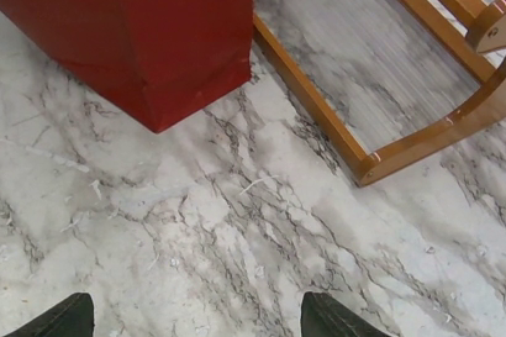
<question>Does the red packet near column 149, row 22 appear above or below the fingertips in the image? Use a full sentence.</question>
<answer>In the image, the red packet near column 149, row 22 is above the fingertips.</answer>
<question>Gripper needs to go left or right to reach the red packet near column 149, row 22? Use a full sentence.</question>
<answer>The lateral correction needed for the red packet is to the left.</answer>
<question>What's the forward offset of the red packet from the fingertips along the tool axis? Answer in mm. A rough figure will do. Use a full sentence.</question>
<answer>The approach depth from the fingertips to the red packet is about 268 mm.</answer>
